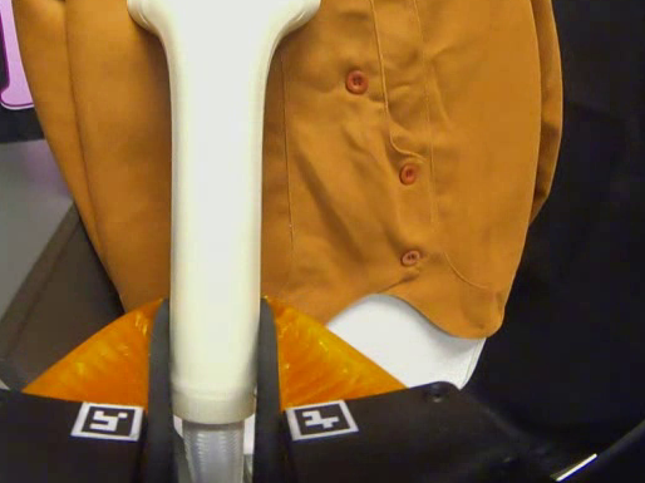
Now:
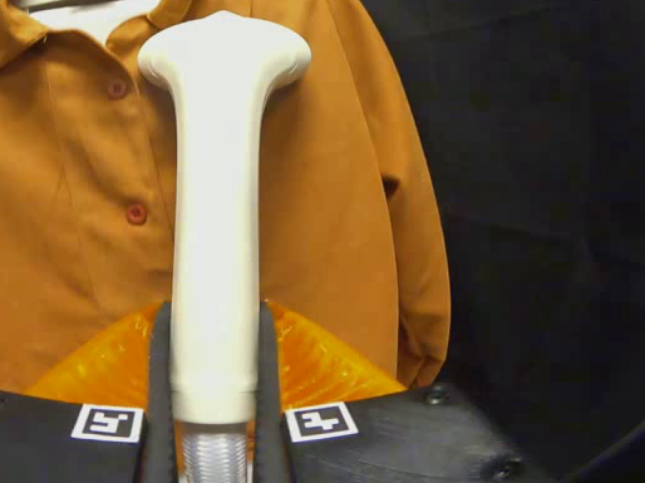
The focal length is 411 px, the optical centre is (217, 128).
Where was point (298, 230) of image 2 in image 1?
[468, 2]
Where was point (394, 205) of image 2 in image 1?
[530, 4]
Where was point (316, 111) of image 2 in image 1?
out of view
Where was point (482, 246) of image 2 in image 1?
hidden
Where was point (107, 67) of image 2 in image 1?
out of view
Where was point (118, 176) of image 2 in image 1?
out of view
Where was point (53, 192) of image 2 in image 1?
out of view
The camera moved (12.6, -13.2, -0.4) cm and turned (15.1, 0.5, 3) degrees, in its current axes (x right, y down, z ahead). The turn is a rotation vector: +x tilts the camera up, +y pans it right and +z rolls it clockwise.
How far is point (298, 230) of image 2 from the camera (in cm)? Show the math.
In image 1: (468, 2)
Lens distortion: too large to triangulate
Estimated depth ≈ 28.2 cm
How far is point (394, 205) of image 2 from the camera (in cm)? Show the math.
In image 1: (530, 4)
Lens distortion: too large to triangulate
Estimated depth ≈ 29.5 cm
